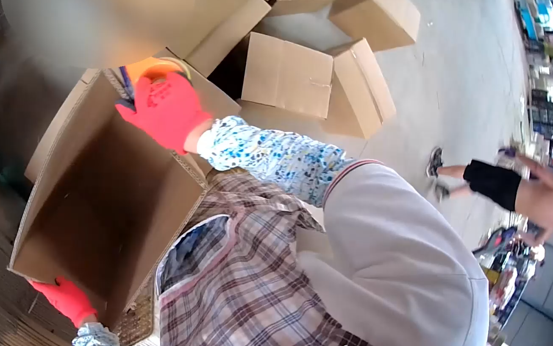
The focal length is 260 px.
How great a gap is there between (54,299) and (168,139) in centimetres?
37.3

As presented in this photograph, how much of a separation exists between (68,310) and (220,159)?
1.294ft

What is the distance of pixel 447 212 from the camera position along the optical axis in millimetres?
2107

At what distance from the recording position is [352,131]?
1.612m

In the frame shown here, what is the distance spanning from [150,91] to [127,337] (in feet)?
3.765

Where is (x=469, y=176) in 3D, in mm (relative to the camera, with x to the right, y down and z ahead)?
(1630, 24, 1750)

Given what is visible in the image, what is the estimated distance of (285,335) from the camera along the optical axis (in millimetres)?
182

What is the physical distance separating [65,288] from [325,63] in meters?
1.135

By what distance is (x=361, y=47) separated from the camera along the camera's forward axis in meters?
1.117

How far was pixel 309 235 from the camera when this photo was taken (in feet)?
1.252

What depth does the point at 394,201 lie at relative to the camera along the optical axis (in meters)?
0.241

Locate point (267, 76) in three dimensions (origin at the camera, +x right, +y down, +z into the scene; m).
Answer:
(-0.024, -0.356, 0.927)

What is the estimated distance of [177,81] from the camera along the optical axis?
1.073 ft

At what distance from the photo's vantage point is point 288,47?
0.942 meters

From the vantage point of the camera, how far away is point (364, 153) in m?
1.764

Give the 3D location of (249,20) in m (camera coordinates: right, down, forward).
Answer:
(-0.079, -0.590, 0.895)
